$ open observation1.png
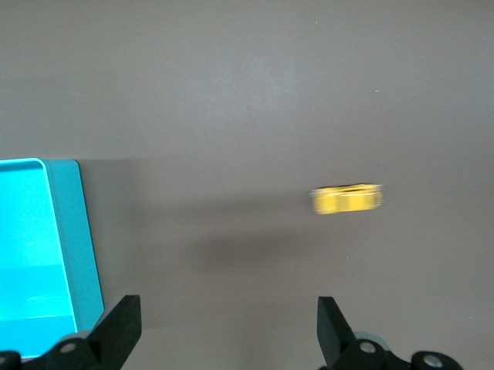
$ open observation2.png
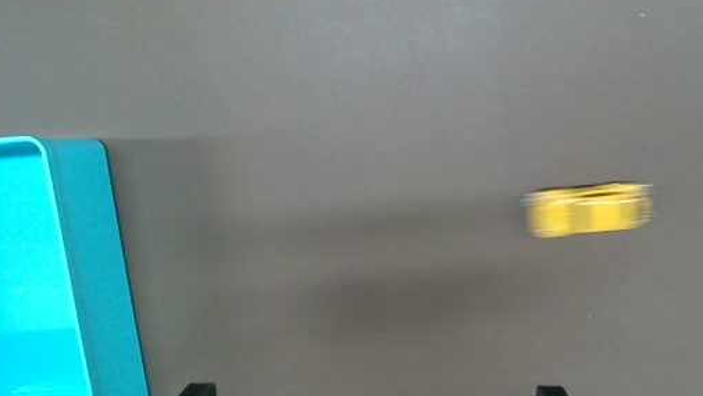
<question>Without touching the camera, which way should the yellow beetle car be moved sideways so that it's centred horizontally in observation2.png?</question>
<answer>left</answer>
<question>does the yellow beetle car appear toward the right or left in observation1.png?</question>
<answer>right</answer>
